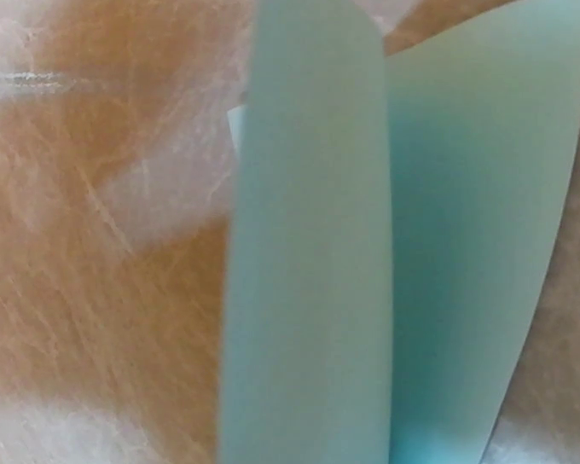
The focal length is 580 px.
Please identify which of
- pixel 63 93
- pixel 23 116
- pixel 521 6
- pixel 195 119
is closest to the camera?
pixel 521 6

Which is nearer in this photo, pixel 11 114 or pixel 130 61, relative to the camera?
pixel 130 61

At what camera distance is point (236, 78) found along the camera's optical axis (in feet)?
0.452

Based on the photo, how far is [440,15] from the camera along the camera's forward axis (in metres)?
0.102

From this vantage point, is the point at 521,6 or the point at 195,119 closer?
the point at 521,6

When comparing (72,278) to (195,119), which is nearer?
(195,119)

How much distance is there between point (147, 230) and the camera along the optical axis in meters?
0.168

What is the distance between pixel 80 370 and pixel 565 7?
202 millimetres

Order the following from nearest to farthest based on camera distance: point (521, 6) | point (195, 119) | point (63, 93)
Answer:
point (521, 6), point (195, 119), point (63, 93)

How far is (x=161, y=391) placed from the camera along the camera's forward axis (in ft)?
0.572

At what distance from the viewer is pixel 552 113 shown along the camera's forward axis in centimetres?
9.1

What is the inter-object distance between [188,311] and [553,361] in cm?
10.2

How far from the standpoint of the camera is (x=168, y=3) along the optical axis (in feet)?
0.494

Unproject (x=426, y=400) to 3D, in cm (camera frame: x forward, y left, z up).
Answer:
(11.3, -2.9, -3.4)

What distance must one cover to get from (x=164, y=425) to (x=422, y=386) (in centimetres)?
9.8

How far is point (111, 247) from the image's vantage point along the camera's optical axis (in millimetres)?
182

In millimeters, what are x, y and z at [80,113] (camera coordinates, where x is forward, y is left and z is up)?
(185, 71, 42)

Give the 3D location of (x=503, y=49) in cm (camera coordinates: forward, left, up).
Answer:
(9.5, -3.9, 3.4)

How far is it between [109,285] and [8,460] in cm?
18.9

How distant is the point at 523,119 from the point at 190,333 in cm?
10.9

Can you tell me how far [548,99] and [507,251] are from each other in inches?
1.13

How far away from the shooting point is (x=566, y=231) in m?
0.092

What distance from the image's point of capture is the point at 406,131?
110 millimetres
